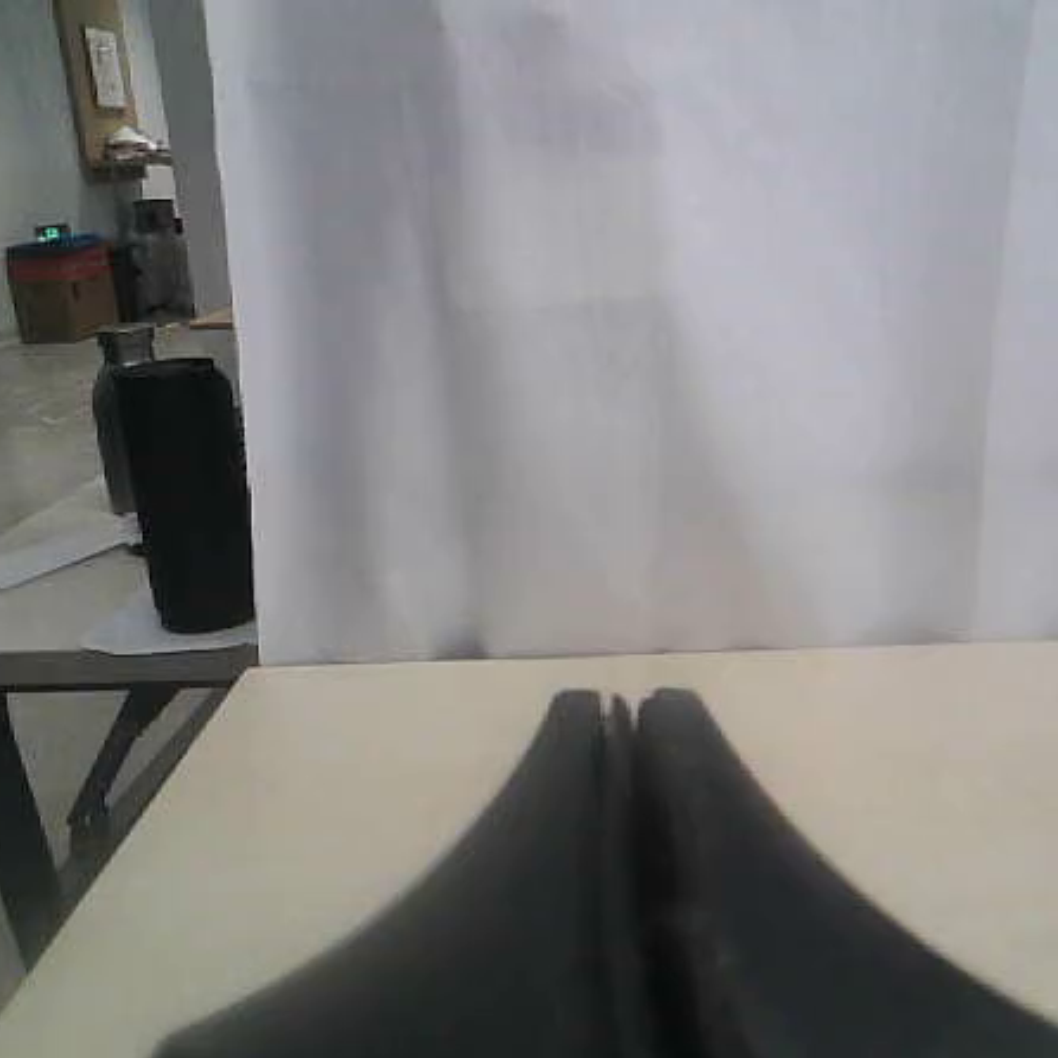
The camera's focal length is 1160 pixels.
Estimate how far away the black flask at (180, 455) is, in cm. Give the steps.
Actual size ≈ 18.7 cm
Endpoints: (168, 358), (202, 631)
Size in the image = √((202 - 168)² + (631 - 358)²) = 275 px
Depth = focal length · actual size / size in the image = 1160 · 18.7 / 275 = 78.9 cm
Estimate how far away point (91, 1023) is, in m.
0.434
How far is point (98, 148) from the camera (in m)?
4.271
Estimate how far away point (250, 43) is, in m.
0.618
